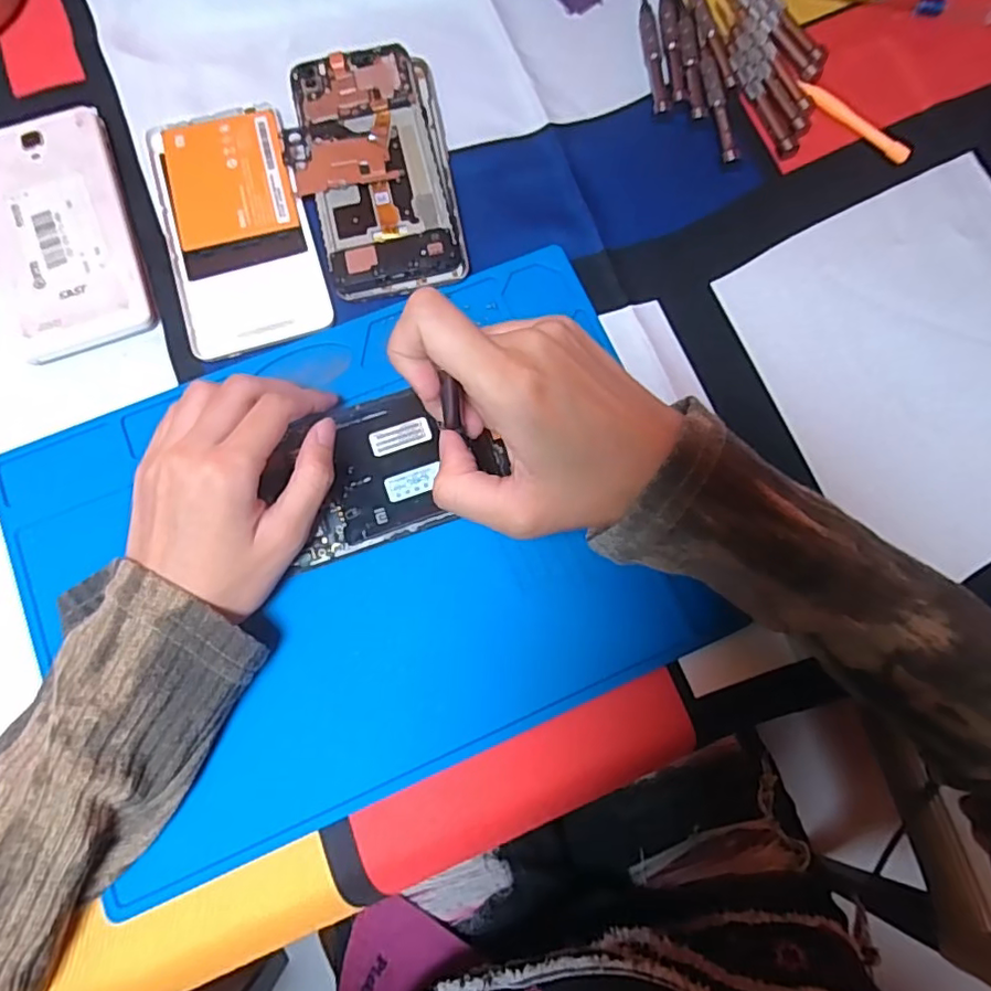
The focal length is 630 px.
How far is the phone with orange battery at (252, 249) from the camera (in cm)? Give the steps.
Edges: (209, 115), (267, 346)
Actual span parallel to the image plane ~ 13.2 cm
Span in the image = sqrt((267 - 209)**2 + (346 - 115)**2) = 238 px
Depth = focal length * actual span / span in the image = 630 * 13.2 / 238 = 34.9 cm
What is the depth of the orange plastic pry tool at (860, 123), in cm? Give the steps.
Edges: (798, 83), (907, 160)
Actual span parallel to the image plane ~ 8.0 cm
Span in the image = sqrt((907 - 798)**2 + (160 - 83)**2) = 133 px
Depth = focal length * actual span / span in the image = 630 * 8.0 / 133 = 37.9 cm
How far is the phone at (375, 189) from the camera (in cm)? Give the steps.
Edges: (346, 51), (397, 294)
Actual span parallel to the image plane ~ 14.0 cm
Span in the image = sqrt((397 - 346)**2 + (294 - 51)**2) = 248 px
Depth = focal length * actual span / span in the image = 630 * 14.0 / 248 = 35.6 cm
